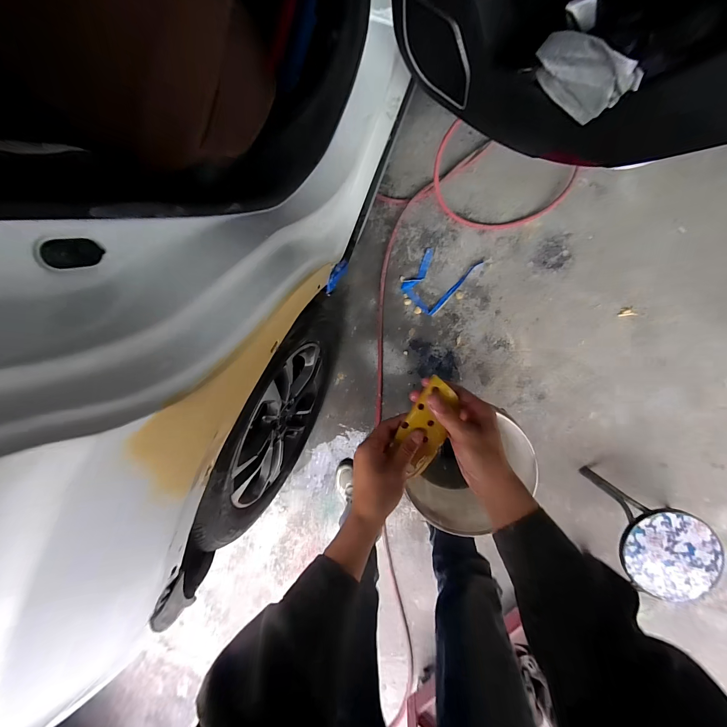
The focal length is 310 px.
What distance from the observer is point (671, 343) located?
0.912 metres

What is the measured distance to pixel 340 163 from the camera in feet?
2.245

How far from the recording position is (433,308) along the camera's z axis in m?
1.031

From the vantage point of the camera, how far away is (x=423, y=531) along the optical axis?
105.2cm

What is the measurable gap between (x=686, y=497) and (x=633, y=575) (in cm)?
35.1

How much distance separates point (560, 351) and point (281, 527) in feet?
3.686

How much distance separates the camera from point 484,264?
100.9 centimetres

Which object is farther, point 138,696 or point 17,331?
point 138,696

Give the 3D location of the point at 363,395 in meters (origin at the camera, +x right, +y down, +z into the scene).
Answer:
(0.001, 0.110, 1.077)

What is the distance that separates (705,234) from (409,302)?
34.61 inches

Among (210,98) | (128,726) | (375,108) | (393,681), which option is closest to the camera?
(210,98)

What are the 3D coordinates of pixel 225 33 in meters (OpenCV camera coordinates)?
(-0.198, -0.473, 0.442)

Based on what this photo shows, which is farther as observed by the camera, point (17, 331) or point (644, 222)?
point (644, 222)

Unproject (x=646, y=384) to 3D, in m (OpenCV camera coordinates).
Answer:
(0.854, 0.064, 0.928)

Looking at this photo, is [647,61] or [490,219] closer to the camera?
[647,61]

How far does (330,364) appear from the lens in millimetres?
991

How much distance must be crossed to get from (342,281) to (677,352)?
1031 mm

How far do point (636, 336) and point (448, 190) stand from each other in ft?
2.419

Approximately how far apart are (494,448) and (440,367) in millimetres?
711

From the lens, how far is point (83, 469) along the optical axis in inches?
9.43

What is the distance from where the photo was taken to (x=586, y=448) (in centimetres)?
98.0

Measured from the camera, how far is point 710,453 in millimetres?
909

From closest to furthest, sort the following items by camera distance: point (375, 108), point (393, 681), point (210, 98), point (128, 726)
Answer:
point (210, 98), point (375, 108), point (393, 681), point (128, 726)
